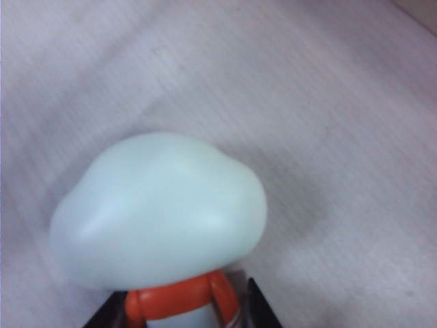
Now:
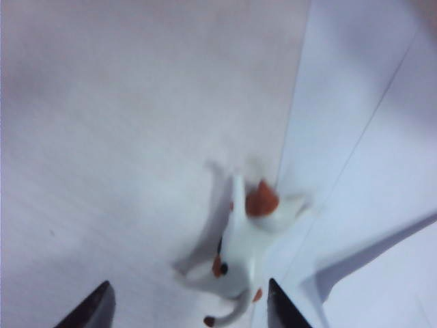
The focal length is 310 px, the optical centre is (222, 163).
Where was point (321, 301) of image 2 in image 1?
out of view
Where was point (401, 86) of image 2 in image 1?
out of view
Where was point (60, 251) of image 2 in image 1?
out of view
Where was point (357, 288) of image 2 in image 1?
out of view
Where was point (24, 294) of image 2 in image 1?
out of view
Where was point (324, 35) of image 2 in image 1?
out of view
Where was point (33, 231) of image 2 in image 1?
out of view
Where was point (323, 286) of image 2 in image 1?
out of view
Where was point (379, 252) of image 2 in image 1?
out of view
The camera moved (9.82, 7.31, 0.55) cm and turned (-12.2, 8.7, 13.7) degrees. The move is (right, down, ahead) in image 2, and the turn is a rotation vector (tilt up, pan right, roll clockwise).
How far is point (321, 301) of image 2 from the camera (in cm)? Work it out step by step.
Match in image 1: out of view, so can't triangulate
Depth: about 13.8 cm
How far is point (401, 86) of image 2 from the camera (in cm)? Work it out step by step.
Match in image 1: out of view, so can't triangulate
Depth: about 13.2 cm
